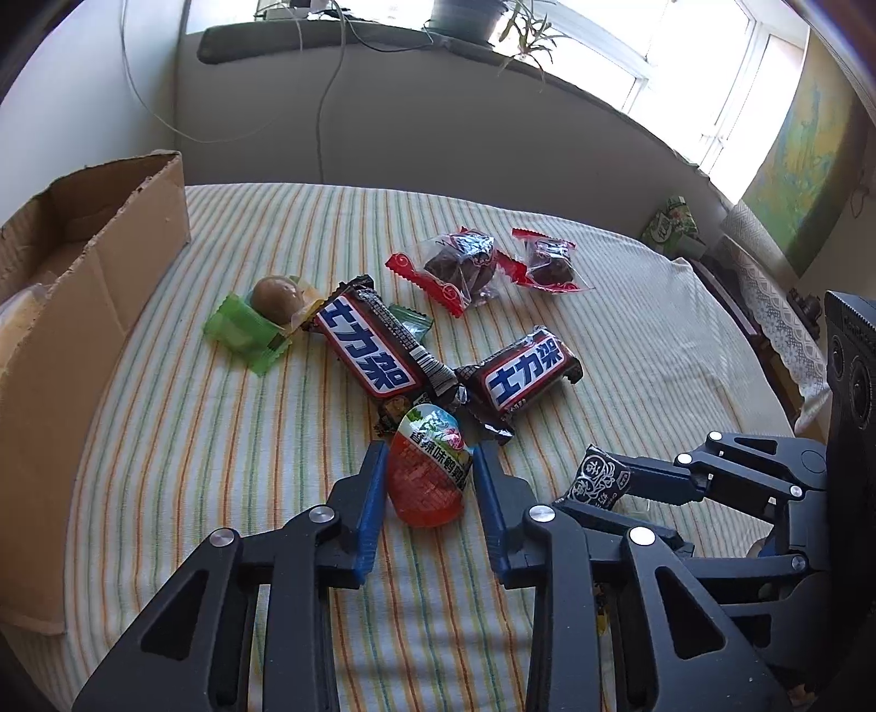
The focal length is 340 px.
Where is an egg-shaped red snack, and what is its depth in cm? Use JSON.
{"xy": [430, 474], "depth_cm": 10.6}
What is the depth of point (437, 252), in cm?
17.8
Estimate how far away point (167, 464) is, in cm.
9.5
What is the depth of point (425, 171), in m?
0.56
